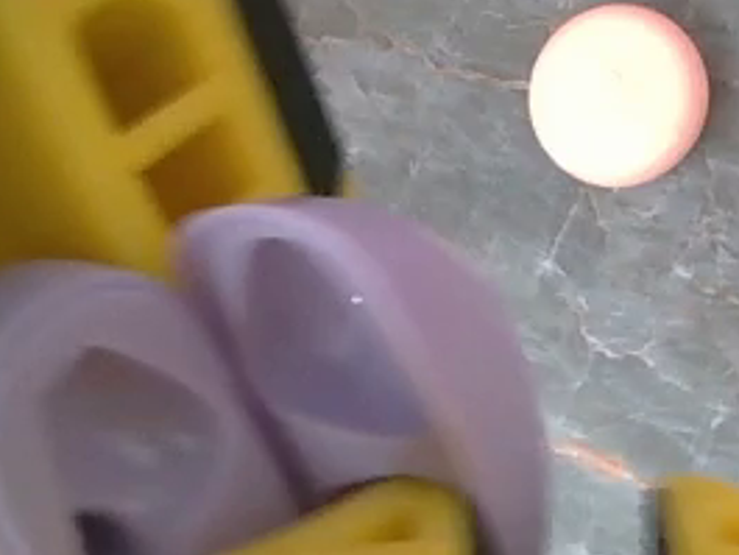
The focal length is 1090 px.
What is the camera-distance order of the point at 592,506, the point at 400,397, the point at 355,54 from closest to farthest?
the point at 400,397, the point at 592,506, the point at 355,54

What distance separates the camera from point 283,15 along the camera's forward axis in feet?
0.310

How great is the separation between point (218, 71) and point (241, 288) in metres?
0.018

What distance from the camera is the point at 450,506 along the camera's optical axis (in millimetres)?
86

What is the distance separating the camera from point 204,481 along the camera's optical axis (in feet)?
0.291

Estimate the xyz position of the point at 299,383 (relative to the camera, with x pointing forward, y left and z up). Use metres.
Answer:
(0.088, 0.005, -0.008)

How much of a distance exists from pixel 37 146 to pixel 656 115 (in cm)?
21.6

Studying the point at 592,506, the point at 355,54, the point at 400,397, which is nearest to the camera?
the point at 400,397

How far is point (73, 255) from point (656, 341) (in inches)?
9.01

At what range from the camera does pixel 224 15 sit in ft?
0.296

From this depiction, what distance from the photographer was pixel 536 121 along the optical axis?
11.48 inches

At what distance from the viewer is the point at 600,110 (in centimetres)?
27.9

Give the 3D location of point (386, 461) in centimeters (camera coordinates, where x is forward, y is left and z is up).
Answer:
(8.9, -0.2, -1.4)

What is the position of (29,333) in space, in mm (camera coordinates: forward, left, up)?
(78, 22, -3)

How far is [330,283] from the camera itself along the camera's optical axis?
8.1cm

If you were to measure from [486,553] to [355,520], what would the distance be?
1.0 cm

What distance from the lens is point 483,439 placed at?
0.279 feet

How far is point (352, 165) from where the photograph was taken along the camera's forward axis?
341 mm

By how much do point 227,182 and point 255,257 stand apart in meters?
0.013

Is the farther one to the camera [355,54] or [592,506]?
[355,54]

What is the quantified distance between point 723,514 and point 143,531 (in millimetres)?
43

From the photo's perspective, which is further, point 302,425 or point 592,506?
point 592,506
